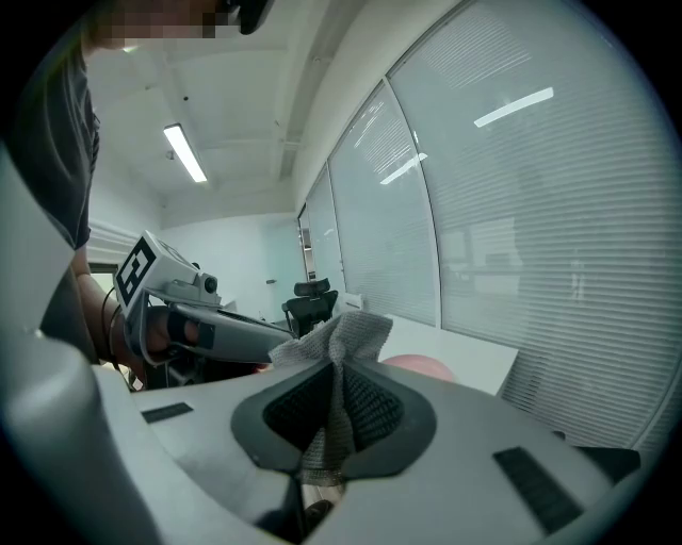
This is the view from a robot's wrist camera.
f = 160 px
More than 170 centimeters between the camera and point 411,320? No
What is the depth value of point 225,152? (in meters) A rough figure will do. Maybe 2.02 meters.
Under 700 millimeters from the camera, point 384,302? No
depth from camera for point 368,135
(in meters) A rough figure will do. The depth is 0.96 meters.
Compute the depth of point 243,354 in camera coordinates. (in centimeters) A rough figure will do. Its depth is about 10 centimeters.
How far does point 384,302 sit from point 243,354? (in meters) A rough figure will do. It's about 1.14 meters.
